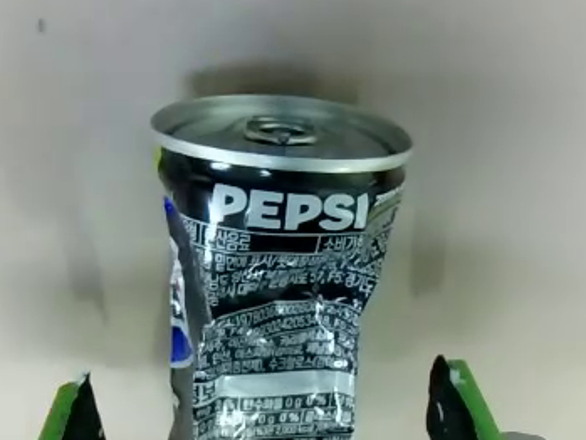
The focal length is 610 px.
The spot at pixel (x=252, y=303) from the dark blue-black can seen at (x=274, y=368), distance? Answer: 1.5cm
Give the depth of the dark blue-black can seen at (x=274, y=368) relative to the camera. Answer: 11.7cm
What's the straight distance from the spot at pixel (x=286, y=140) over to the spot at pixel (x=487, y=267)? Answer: 7.6cm
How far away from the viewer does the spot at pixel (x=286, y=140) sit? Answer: 10.9cm
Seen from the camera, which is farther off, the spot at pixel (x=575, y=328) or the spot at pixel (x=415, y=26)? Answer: The spot at pixel (x=575, y=328)
